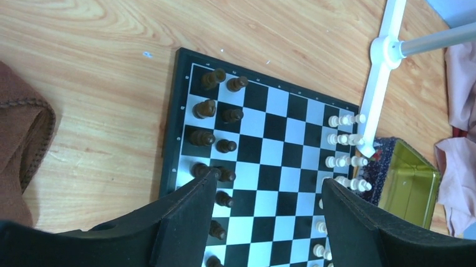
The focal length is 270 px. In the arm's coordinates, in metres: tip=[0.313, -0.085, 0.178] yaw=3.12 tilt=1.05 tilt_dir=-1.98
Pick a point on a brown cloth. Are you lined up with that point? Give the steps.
Brown cloth: at (26, 111)
Where the gripper would land if lowered vertically: (183, 170)
Error right in the picture ≈ -0.125 m
Error up in the picture ≈ 0.044 m
Picture right, in the arm's axes = (cos(yaw), sin(yaw)) = (cos(3.12), sin(3.12)) = (-1.000, 0.022)
Picture up, in the arm's axes = (-sin(yaw), cos(yaw)) = (-0.022, -1.000)
Move = error right × picture right + error up × picture up = -0.125 × (-1.000, 0.022) + 0.044 × (-0.022, -1.000) = (0.124, -0.047) m
Goal = tip + move = (0.313, -0.085) + (0.124, -0.047) = (0.437, -0.132) m
Distance to move = √(0.124² + (-0.047)²) = 0.133 m
Lined up (within 0.02 m)? 0.133 ≥ 0.02, so no
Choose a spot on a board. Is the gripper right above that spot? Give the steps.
Board: at (263, 251)
Where the gripper would land if lowered vertically: (183, 170)
Error right in the picture ≈ 0.098 m
Error up in the picture ≈ -0.098 m
Picture right, in the arm's axes = (cos(yaw), sin(yaw)) = (cos(3.12), sin(3.12)) = (-1.000, 0.022)
Picture up, in the arm's axes = (-sin(yaw), cos(yaw)) = (-0.022, -1.000)
Move = error right × picture right + error up × picture up = 0.098 × (-1.000, 0.022) + (-0.098) × (-0.022, -1.000) = (-0.096, 0.100) m
Goal = tip + move = (0.313, -0.085) + (-0.096, 0.100) = (0.217, 0.015) m
Distance to move = √((-0.096)² + 0.100²) = 0.139 m
Lined up (within 0.02 m)? 0.139 ≥ 0.02, so no
